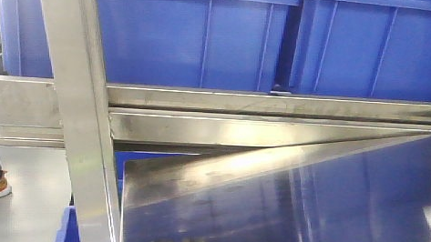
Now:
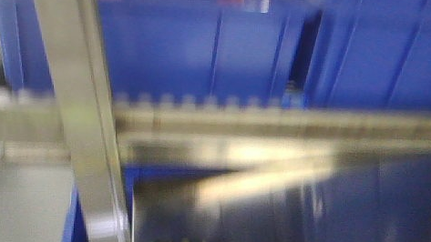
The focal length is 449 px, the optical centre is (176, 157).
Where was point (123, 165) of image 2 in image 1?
[116, 146]
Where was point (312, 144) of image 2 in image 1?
[300, 124]
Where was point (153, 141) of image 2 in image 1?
[145, 117]
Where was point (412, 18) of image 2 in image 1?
[386, 4]
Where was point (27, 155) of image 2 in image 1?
[21, 139]
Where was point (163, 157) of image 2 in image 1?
[155, 134]
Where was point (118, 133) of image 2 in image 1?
[111, 110]
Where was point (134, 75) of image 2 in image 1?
[127, 67]
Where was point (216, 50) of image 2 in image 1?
[204, 42]
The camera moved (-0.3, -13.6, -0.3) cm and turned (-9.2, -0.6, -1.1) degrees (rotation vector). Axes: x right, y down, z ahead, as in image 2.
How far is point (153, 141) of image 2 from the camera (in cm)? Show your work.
In image 1: (145, 117)
Lens distortion: small
Corrected for the turn = (145, 117) rotated by (9.2, 0.6, 1.1) degrees = (150, 42)
Parallax in y = 42 - 141 = -99 px
Pixels from centre = 42 - 157 = -115 px
Depth = (focal length * move down - pixels from centre * move ahead) / parallax = (449 * (-13.6) - (-115) * (-0.3)) / (-99) = (-6106.4 - 34.5) / (-99) = -6140.9 / (-99) = 62.0 cm
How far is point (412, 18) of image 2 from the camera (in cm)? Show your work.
In image 1: (386, 4)
Lens distortion: small
Corrected for the turn = (386, 4) rotated by (9.2, 0.6, 1.1) degrees = (411, -78)
Parallax in y = -78 - 18 = -96 px
Pixels from centre = -78 - 157 = -235 px
Depth = (focal length * move down - pixels from centre * move ahead) / parallax = (449 * (-13.6) - (-235) * (-0.3)) / (-96) = (-6106.4 - 70.5) / (-96) = -6176.9 / (-96) = 64.3 cm
